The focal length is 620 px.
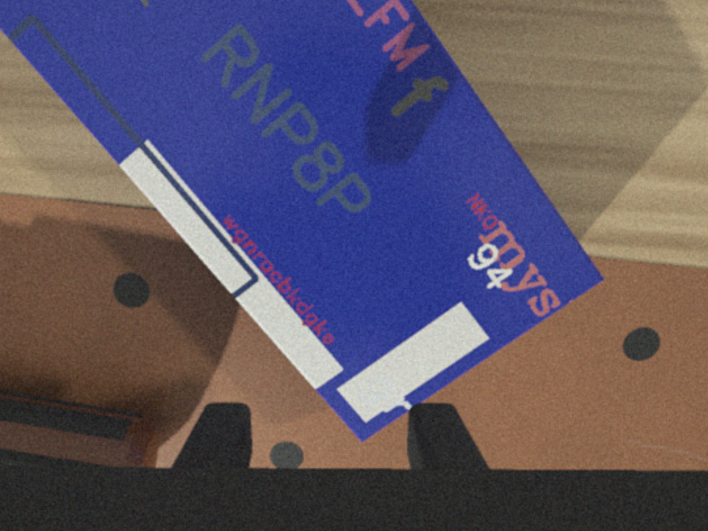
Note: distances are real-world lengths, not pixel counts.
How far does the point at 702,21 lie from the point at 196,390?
0.14 meters

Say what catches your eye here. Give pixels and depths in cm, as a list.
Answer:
- box (300, 147): 11.7 cm

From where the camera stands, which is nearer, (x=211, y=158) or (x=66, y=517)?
(x=66, y=517)

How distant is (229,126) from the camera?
4.54 inches

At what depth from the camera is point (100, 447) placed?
13.2 centimetres

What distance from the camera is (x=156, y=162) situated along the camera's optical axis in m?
0.12

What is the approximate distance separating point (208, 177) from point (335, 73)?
0.099ft

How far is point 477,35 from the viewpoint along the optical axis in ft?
0.43

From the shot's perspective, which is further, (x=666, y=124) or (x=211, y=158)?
(x=666, y=124)

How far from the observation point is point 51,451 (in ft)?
0.43

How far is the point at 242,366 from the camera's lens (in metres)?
0.15

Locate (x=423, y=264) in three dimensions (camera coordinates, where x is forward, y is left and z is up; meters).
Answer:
(0.124, -0.014, 0.000)

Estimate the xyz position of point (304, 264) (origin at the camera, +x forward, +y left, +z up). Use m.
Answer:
(0.123, 0.010, 0.000)

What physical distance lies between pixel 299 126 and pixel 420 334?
4.8cm

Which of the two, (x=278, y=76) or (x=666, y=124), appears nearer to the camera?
(x=278, y=76)

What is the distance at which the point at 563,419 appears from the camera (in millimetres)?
157

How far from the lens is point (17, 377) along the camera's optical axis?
0.15 meters

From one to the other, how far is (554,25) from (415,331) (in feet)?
0.23
